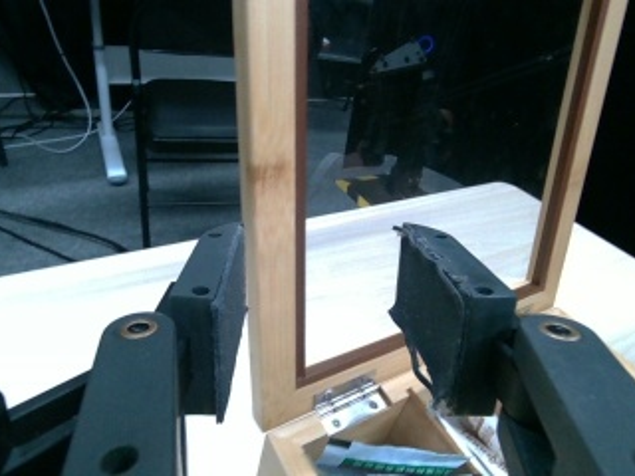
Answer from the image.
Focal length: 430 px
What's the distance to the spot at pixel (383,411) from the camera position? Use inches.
Somewhere near 8.6 in.
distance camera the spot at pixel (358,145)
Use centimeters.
Approximately 19.1 cm.
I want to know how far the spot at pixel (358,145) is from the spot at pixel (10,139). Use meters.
I'd say 1.957 m.
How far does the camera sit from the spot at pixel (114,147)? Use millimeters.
It's about 1652 mm away.
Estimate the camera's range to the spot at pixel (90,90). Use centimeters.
Around 179.6 cm.
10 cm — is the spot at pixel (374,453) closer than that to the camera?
No.
